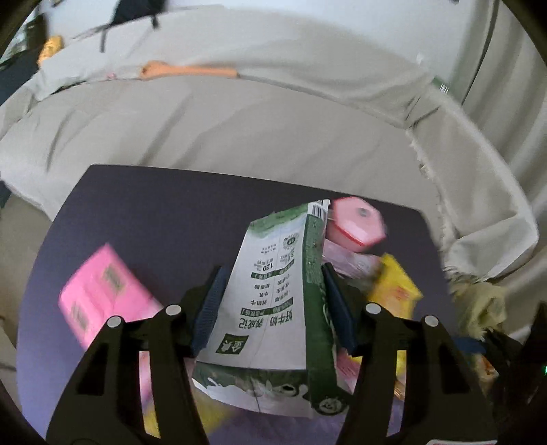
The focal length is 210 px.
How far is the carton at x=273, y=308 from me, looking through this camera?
around 0.095 metres
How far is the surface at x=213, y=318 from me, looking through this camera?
around 0.091 metres
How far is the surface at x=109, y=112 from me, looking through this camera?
around 0.425 metres
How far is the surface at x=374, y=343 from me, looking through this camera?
around 0.055 metres
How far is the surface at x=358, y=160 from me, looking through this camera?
around 0.406 metres
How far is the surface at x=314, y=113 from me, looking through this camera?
around 0.489 metres
